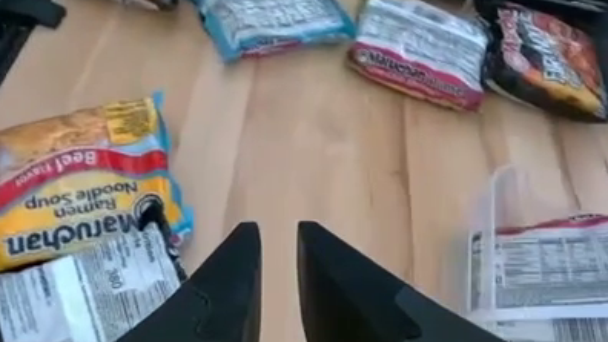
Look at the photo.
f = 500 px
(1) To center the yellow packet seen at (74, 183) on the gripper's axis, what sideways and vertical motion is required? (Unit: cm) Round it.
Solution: left: 11, down: 7
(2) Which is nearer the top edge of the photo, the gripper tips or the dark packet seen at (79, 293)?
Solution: the gripper tips
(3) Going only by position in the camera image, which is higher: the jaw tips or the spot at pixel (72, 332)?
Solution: the jaw tips
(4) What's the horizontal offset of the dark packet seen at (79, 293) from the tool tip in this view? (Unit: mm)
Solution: left: 94
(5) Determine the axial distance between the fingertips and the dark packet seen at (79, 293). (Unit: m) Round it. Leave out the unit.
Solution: 0.12
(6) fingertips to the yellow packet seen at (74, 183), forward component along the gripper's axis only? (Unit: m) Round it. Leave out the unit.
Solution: 0.19
